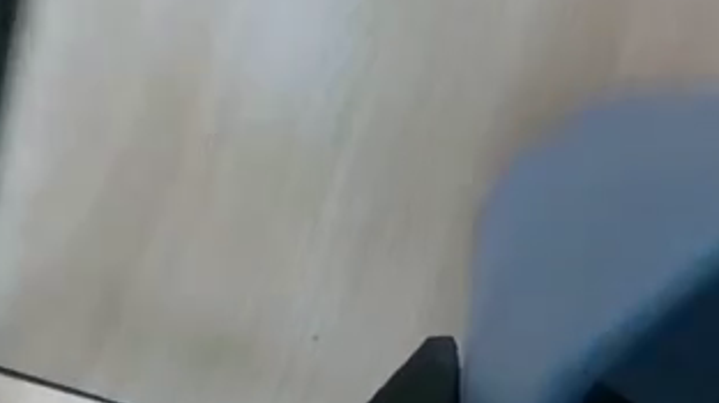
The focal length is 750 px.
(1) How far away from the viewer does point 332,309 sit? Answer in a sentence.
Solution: The distance between the lens and point 332,309 is 174 millimeters.
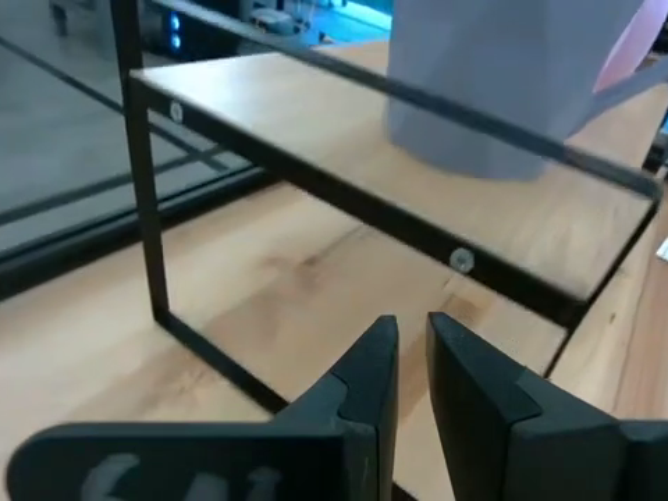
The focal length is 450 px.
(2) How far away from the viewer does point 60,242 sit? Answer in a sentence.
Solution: The distance between the lens and point 60,242 is 308 millimeters.
